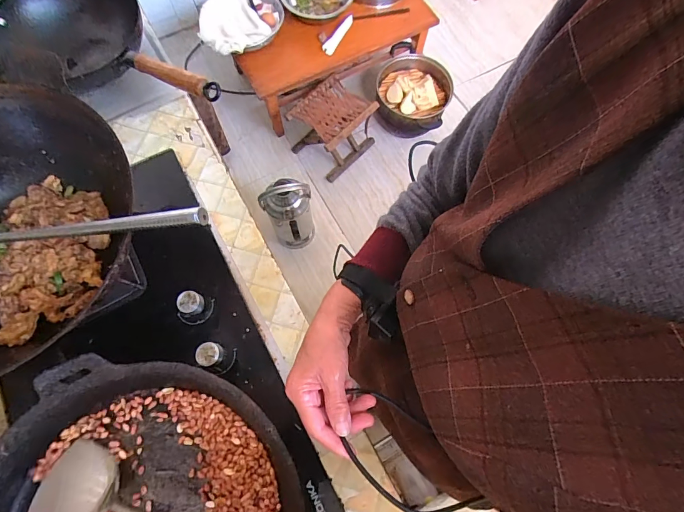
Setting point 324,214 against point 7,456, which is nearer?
point 7,456

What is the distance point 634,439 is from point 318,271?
135.3 centimetres

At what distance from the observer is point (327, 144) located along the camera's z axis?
134.9 cm

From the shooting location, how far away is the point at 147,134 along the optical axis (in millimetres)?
735

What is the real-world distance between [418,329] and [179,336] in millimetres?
448

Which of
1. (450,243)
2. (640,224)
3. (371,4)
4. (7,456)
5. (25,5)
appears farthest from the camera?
(371,4)

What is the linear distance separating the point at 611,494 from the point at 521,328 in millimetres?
91

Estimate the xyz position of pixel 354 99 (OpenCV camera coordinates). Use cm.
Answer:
(5.1, -62.8, 146.3)

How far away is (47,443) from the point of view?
477 millimetres

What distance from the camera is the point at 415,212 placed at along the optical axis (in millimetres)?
414

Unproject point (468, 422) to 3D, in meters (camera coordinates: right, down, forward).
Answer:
(0.092, 0.121, 0.265)

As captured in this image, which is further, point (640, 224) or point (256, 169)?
point (256, 169)

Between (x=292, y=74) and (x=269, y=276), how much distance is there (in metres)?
1.04

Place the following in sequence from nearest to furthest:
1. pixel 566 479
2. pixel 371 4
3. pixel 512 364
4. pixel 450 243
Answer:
pixel 566 479 → pixel 512 364 → pixel 450 243 → pixel 371 4

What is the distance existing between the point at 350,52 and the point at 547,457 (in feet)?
5.14

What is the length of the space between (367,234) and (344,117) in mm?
485

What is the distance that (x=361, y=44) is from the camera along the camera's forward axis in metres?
1.47

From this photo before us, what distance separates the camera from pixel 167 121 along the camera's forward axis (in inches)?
29.34

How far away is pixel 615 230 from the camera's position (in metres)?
0.18

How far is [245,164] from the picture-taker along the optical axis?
1583 mm

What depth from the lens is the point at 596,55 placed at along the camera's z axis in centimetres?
19.7

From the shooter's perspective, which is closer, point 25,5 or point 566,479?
point 566,479

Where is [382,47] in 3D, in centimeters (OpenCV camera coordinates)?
(16.8, -86.7, 151.8)
